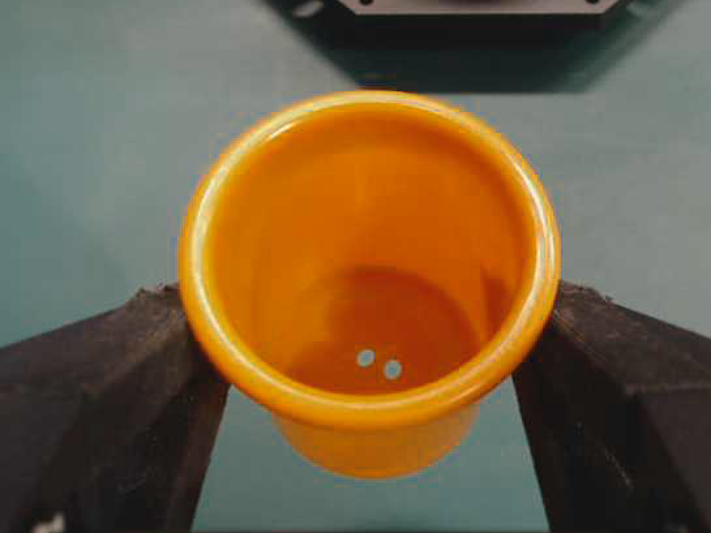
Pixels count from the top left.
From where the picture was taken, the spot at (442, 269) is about 16 centimeters away.
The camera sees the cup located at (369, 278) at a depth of 16 centimeters.
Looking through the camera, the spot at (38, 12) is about 27 centimeters away.
